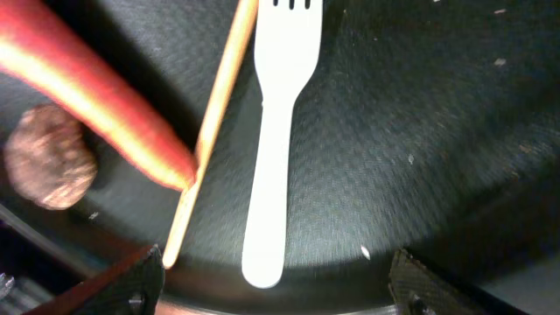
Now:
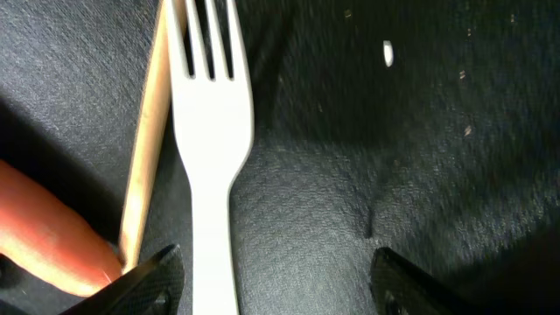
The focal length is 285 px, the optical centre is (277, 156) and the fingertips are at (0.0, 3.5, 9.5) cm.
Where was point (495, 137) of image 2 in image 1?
[524, 69]
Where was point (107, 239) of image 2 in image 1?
[186, 144]
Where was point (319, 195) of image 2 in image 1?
[366, 116]
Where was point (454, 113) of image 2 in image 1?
[490, 45]
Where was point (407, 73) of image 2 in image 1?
[452, 9]
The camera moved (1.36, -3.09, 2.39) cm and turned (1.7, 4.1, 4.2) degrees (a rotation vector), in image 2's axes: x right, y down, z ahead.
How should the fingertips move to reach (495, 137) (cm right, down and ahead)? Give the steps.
Match in image 1: (524, 69)
Lens distortion: small
Corrected for the turn = (524, 69) rotated by (-1.7, -4.1, -4.2) degrees = (482, 67)
Shift in y = 67 − 137 = -70 px
Pixels from centre = 67 − 156 = -89 px
Depth = (focal length × move down − pixels from centre × move ahead) ÷ shift = (285 × (-3.09) − (-89) × 2.39) ÷ (-70) = (-880.65 − (-212.71)) ÷ (-70) = -667.94 ÷ (-70) = 9.5 cm
Right of the camera = (x − centre x) × depth ÷ focal length = (495 − 277) × 9.5 ÷ 285 = 7.3 cm
Down from the camera = (y − centre y) × depth ÷ focal length = (137 − 156) × 9.5 ÷ 285 = -0.6 cm
Offset = (right, down, depth) − fingertips = (7.3, -0.6, 9.5) − (0.0, 3.5, 9.5) = (7.3, -4.1, 0.0) cm
Between the fingers? no
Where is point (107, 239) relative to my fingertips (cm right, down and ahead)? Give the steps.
Match in image 1: (186, 144)
Lens distortion: small
Corrected for the turn = (186, 144) rotated by (-1.7, -4.1, -4.2) degrees = (163, 160)
Shift in y = 160 − 239 = -79 px
Pixels from centre = 160 − 156 = 4 px
Depth = (focal length × move down − pixels from centre × move ahead) ÷ shift = (285 × (-3.09) − 4 × 2.39) ÷ (-79) = (-880.65 − 9.56) ÷ (-79) = -890.21 ÷ (-79) = 11.3 cm
Right of the camera = (x − centre x) × depth ÷ focal length = (107 − 277) × 11.3 ÷ 285 = -6.7 cm
Down from the camera = (y − centre y) × depth ÷ focal length = (239 − 156) × 11.3 ÷ 285 = 3.3 cm
Offset = (right, down, depth) − fingertips = (-6.7, 3.3, 11.3) − (0.0, 3.5, 9.5) = (-6.7, -0.2, 1.8) cm
Between the fingers? no
